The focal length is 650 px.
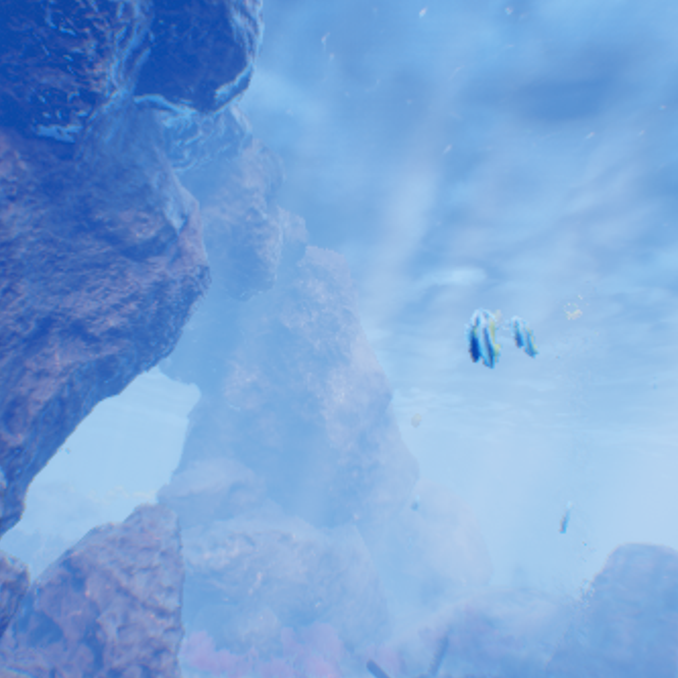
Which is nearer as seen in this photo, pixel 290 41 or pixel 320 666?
pixel 290 41

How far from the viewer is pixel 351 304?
880 inches

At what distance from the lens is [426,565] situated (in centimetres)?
2995

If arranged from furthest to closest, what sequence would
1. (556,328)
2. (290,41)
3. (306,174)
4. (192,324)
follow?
(556,328), (192,324), (306,174), (290,41)

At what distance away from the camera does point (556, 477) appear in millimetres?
58092

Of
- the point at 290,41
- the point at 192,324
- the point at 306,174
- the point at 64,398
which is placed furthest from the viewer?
the point at 192,324

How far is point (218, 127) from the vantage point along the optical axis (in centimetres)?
1361

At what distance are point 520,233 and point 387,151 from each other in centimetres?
599

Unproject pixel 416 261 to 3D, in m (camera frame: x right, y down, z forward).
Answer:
(2.71, -2.82, 23.24)

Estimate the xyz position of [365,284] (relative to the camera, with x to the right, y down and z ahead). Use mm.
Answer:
(996, -2241, 25779)

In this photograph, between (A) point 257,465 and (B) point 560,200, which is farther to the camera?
(A) point 257,465

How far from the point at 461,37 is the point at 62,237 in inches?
337

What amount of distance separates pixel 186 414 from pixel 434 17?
16147mm

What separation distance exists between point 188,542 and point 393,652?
6727 mm

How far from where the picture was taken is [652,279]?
23011 millimetres

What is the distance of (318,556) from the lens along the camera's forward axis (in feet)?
67.3

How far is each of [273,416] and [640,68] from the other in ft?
49.2

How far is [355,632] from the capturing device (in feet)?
71.0

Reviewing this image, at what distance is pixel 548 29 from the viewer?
40.1 ft

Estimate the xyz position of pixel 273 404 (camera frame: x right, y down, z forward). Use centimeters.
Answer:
(-229, 218, 2249)

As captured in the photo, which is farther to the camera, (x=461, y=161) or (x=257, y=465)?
(x=257, y=465)

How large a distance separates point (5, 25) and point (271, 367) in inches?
631

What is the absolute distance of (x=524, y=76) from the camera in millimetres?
13523
